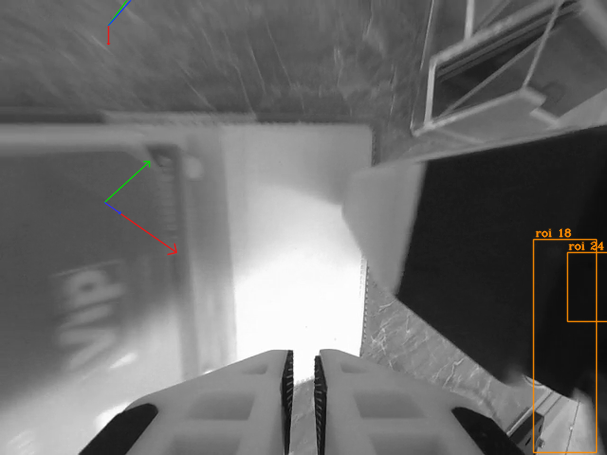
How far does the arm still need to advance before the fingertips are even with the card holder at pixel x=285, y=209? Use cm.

5.7 cm.

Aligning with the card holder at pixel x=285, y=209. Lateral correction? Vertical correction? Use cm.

Left 0.7 cm, up 1.9 cm.

